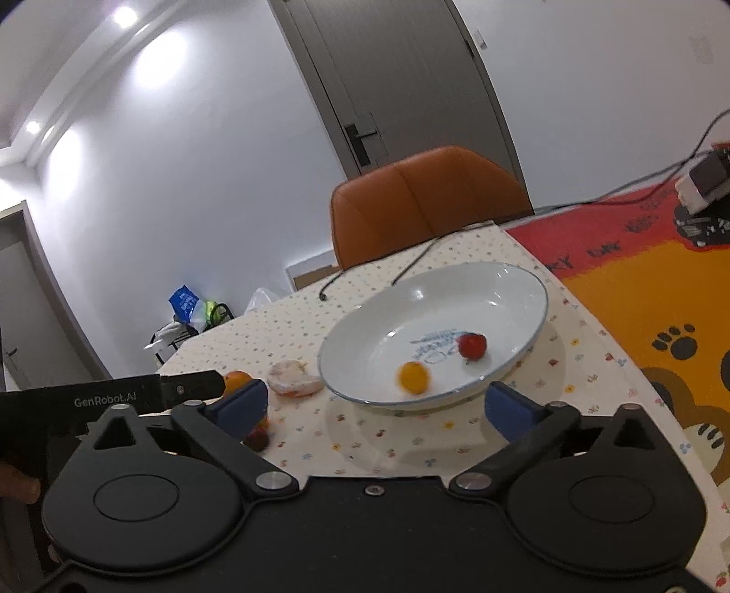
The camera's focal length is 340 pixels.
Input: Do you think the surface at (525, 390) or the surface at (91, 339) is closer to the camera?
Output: The surface at (525, 390)
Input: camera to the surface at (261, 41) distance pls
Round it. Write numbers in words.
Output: One hundred thirty-six centimetres
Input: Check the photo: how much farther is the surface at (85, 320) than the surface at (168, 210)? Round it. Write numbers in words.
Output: Twenty-seven centimetres
